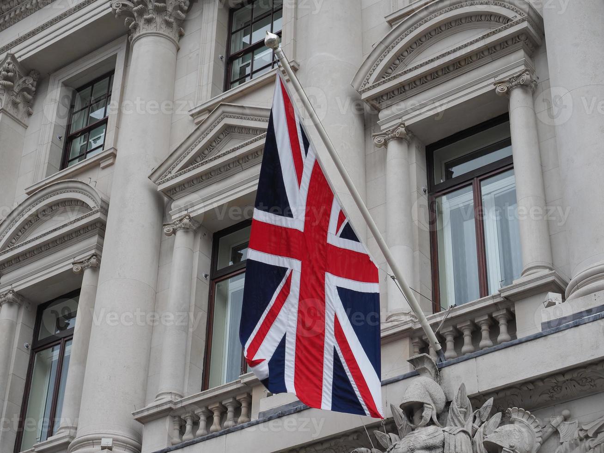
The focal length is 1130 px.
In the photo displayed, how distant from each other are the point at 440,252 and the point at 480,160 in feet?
4.98

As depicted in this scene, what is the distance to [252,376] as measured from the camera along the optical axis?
51.3 feet

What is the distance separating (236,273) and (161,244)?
1.57m

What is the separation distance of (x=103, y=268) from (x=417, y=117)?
5.87 meters

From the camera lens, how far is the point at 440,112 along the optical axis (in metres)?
16.4

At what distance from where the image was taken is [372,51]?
1742 centimetres

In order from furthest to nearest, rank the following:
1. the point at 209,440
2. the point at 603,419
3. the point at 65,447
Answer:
the point at 65,447
the point at 209,440
the point at 603,419

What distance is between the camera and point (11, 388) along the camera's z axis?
1995 cm

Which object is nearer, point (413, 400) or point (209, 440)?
point (413, 400)

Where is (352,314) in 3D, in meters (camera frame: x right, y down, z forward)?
(0.58, 1.00, 12.83)

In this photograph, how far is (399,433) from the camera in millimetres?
12469

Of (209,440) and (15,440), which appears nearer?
(209,440)

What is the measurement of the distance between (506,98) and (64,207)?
897 centimetres

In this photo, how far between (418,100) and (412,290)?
3.52m

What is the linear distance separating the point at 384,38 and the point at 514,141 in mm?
3225

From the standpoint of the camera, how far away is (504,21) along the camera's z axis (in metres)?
16.4

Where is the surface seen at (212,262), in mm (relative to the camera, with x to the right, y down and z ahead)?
(-1479, 599, 18703)

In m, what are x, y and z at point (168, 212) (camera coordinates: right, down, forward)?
(-2.27, -0.23, 19.30)

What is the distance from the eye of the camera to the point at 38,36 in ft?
77.9

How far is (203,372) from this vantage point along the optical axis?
17484mm

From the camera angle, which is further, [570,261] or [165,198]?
[165,198]

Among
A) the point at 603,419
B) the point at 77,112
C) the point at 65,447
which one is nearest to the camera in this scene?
the point at 603,419

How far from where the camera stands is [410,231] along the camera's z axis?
15.7m
